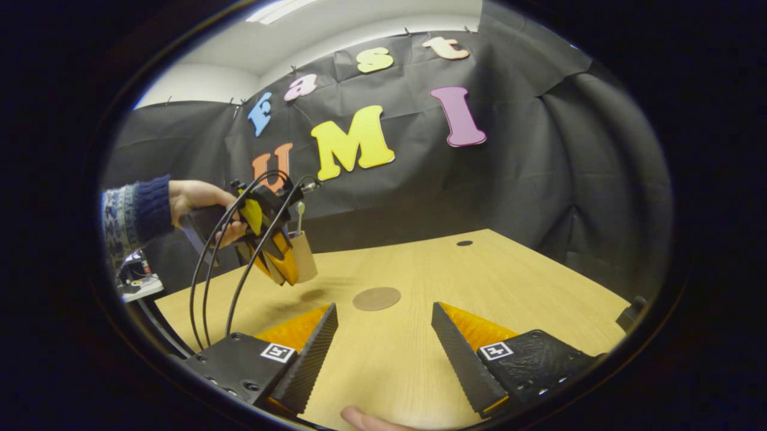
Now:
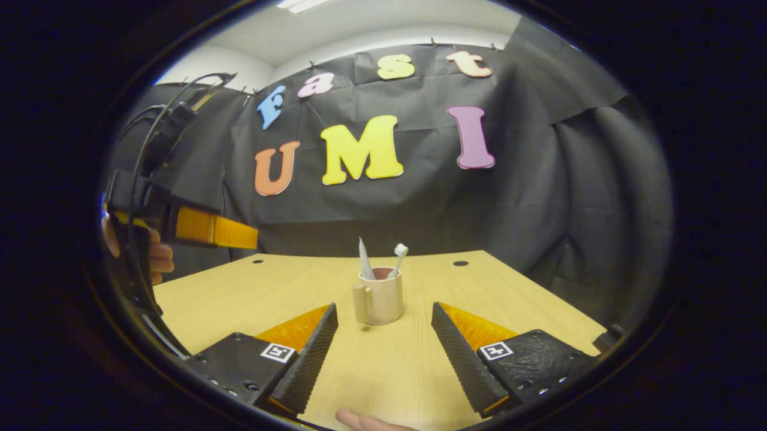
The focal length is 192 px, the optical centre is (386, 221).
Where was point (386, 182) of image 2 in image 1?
[379, 170]
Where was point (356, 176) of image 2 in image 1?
[349, 168]
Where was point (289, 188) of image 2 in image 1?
[287, 188]
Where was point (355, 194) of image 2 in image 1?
[351, 186]
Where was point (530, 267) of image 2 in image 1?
[540, 242]
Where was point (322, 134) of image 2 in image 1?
[312, 132]
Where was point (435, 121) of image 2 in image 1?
[419, 105]
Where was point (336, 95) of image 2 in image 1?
[320, 94]
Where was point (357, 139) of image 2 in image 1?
[346, 132]
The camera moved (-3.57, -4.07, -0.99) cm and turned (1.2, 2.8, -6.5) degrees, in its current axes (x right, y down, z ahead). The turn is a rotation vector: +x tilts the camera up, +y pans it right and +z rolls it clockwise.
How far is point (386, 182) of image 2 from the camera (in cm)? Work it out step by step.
Match in image 1: (379, 170)
Lens distortion: too large to triangulate
Depth ≈ 72.7 cm
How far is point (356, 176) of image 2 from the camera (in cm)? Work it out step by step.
Match in image 1: (349, 168)
Lens distortion: too large to triangulate
Depth ≈ 74.9 cm
